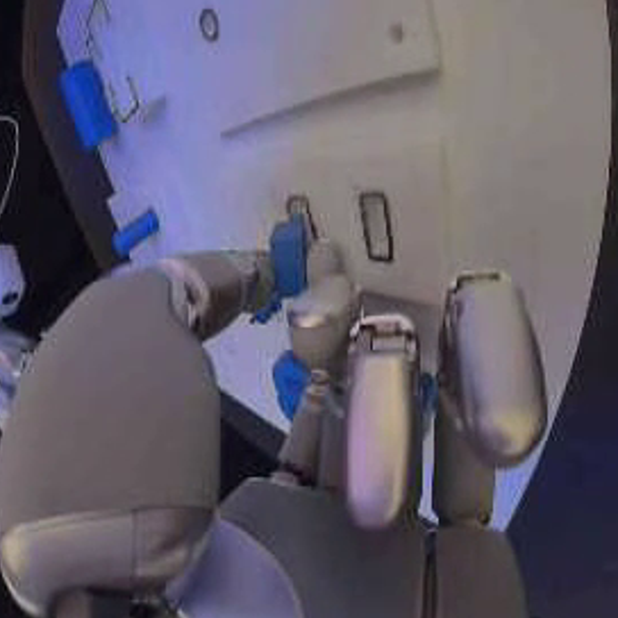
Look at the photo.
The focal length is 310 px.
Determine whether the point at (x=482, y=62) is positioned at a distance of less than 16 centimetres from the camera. yep
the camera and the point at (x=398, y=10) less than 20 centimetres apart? yep
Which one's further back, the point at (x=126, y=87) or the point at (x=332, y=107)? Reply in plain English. Of the point at (x=126, y=87) and the point at (x=332, y=107), the camera is farther from the point at (x=126, y=87).
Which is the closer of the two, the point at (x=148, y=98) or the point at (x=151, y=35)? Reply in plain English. Between the point at (x=148, y=98) and the point at (x=151, y=35), the one more in the foreground is the point at (x=151, y=35).
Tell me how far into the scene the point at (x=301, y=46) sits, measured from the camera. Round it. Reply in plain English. Relative to the camera, the point at (x=301, y=46) sits at a depth of 9 centimetres.
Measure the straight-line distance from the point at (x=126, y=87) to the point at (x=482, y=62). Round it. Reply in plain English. The point at (x=126, y=87) and the point at (x=482, y=62) sit about 18 centimetres from each other.
